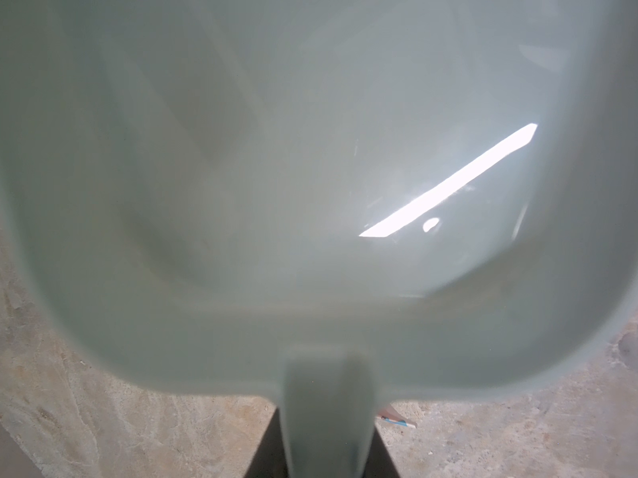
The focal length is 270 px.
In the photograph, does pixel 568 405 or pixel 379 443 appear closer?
pixel 379 443

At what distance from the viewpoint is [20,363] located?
9.54 inches

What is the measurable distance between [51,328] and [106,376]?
6.1 centimetres

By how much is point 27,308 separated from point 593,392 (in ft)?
1.38

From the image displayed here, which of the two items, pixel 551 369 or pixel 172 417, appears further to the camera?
pixel 172 417

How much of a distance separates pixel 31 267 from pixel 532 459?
38.2 centimetres

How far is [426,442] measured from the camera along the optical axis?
0.599 ft

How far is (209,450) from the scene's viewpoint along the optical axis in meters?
0.22

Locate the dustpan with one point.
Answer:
[276, 165]

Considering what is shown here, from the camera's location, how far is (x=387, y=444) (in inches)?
7.42

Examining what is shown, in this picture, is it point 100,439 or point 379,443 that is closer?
point 379,443

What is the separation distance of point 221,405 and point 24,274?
0.625 ft

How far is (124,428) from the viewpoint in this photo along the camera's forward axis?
0.773 ft

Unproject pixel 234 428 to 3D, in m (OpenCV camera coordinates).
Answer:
(-0.069, 0.145, 0.211)

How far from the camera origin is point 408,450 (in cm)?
18.6

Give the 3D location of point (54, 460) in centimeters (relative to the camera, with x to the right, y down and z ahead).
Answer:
(-27.7, 21.7, 26.6)

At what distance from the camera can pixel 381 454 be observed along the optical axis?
0.205 ft

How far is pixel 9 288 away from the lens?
224 mm
